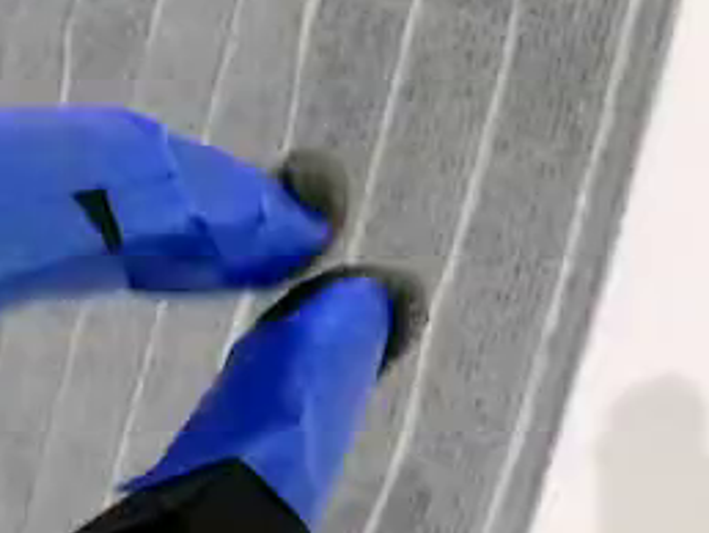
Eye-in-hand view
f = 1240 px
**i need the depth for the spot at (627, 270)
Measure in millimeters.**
217 mm.

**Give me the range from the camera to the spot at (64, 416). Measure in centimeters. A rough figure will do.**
28 cm.

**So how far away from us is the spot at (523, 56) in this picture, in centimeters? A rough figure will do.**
21 cm.

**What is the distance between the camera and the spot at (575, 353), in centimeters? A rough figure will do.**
22 cm.

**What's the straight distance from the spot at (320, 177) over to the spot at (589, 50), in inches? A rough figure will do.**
2 in.

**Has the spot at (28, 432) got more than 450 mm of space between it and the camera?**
No.

